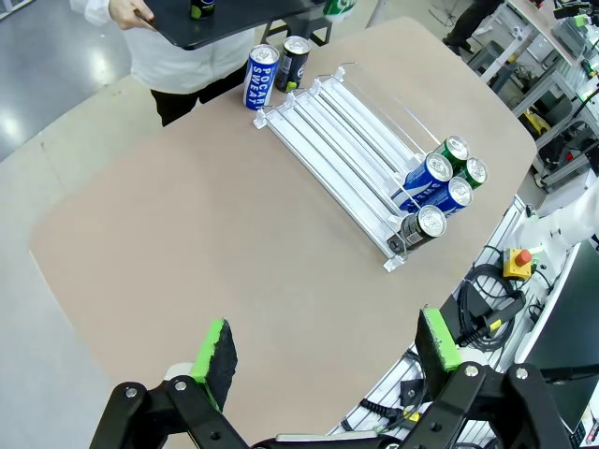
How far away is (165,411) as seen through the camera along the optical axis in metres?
0.088

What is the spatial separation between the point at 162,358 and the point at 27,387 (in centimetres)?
121.0

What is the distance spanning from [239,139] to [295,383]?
0.437 metres

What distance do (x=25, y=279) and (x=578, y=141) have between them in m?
3.559

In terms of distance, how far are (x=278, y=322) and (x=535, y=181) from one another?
8.176 ft

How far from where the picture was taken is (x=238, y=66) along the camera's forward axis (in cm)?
88.8

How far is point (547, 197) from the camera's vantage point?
6.655 feet

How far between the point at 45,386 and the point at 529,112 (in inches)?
131.30

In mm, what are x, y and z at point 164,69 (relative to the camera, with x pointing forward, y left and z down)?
(728, 331, -391)

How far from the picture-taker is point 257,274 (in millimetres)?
541

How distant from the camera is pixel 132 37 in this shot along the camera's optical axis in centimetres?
64.6

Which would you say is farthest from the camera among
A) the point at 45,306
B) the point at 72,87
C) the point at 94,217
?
the point at 72,87

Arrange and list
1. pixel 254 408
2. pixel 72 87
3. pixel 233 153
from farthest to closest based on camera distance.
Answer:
1. pixel 72 87
2. pixel 233 153
3. pixel 254 408

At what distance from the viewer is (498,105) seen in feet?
2.809

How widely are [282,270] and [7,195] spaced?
1.611 meters

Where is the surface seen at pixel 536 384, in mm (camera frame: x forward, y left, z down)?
(79, -74, 48)

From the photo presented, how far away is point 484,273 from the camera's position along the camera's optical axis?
815mm

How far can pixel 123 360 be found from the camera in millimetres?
450

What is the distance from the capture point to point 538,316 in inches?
31.33

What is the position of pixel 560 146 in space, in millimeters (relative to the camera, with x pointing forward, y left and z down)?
(2000, -2004, -630)

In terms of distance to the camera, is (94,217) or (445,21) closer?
(94,217)

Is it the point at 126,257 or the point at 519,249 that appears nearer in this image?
the point at 126,257

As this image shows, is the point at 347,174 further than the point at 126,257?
Yes
